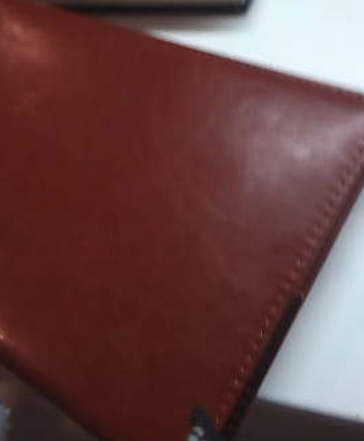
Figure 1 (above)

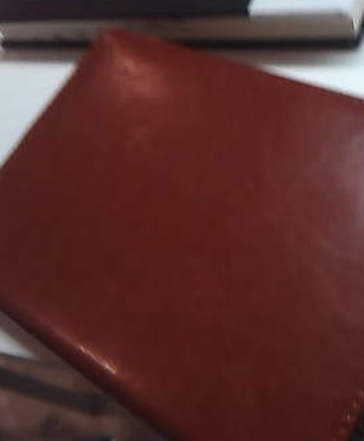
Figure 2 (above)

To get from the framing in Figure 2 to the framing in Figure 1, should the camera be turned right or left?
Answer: right
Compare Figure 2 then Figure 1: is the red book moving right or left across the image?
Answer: left
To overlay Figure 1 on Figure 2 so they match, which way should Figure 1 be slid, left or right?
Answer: right
